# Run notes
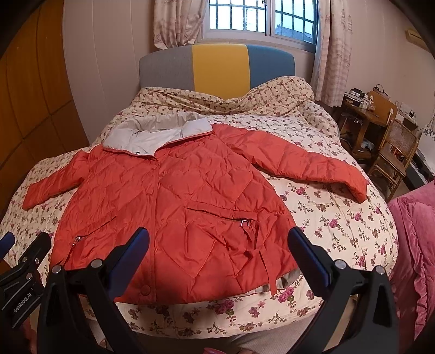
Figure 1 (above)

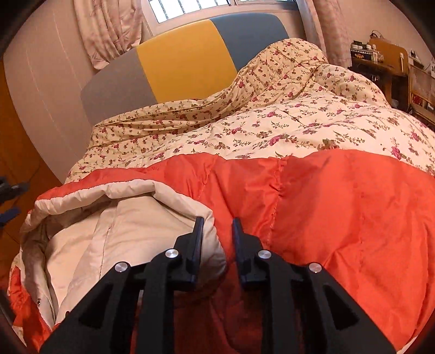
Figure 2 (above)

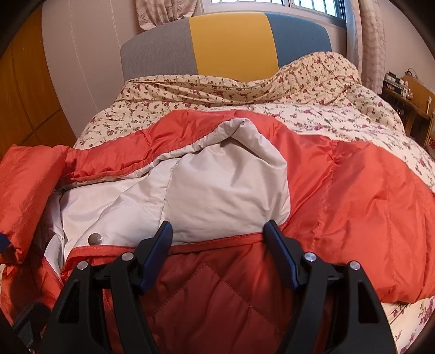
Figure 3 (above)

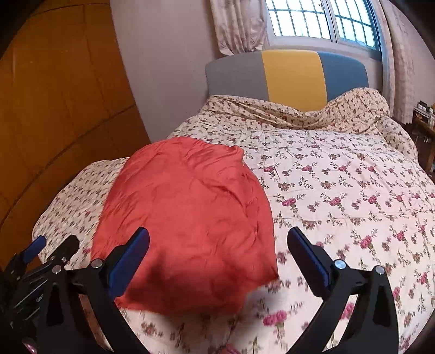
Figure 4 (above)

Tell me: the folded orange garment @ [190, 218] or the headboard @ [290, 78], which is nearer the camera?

the folded orange garment

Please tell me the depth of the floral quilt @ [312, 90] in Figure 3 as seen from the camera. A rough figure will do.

roughly 63 centimeters

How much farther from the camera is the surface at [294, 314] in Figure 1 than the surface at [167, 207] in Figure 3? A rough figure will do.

6 centimeters

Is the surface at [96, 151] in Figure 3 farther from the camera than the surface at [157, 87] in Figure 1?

no

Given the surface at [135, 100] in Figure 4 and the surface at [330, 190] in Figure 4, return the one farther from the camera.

the surface at [135, 100] in Figure 4

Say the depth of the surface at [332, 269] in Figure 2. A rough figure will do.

roughly 7 centimeters

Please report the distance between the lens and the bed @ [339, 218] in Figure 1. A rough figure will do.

roughly 31 centimeters

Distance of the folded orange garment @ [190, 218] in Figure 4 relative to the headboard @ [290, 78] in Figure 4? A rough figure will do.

roughly 100 centimeters

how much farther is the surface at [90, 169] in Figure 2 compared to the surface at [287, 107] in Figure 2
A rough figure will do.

roughly 10 centimeters

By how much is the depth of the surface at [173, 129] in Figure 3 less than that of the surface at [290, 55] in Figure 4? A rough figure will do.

56 centimeters

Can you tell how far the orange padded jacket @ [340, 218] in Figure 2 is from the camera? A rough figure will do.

roughly 8 centimeters

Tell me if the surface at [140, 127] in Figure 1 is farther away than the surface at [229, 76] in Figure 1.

no

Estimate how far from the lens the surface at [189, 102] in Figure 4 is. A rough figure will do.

roughly 139 centimeters

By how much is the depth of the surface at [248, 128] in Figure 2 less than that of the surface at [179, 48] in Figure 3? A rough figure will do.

20 centimeters

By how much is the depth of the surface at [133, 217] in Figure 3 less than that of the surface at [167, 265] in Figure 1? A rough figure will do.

11 centimeters

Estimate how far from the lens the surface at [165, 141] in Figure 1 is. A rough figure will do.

roughly 50 centimeters

